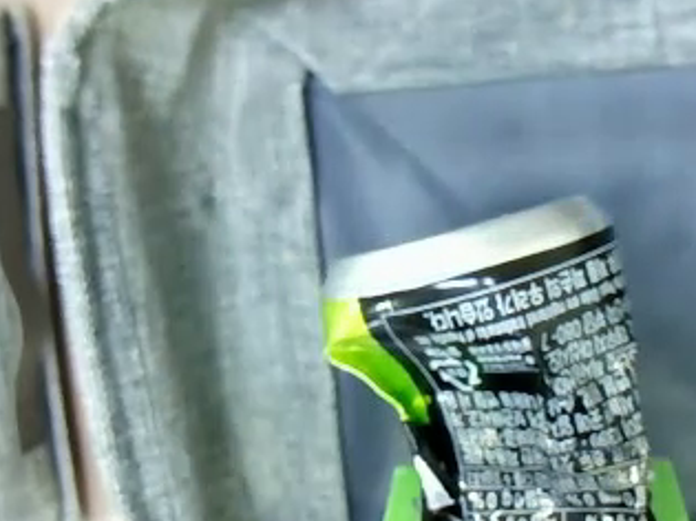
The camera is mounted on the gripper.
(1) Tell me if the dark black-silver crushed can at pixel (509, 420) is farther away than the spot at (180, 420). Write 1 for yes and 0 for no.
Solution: 0
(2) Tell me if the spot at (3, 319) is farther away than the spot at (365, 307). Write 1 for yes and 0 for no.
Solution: 1
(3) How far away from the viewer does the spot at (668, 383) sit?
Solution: Around 22.1 cm
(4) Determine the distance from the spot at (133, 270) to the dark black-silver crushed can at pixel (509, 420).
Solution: Around 13.6 cm
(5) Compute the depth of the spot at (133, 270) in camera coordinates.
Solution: Around 22.0 cm
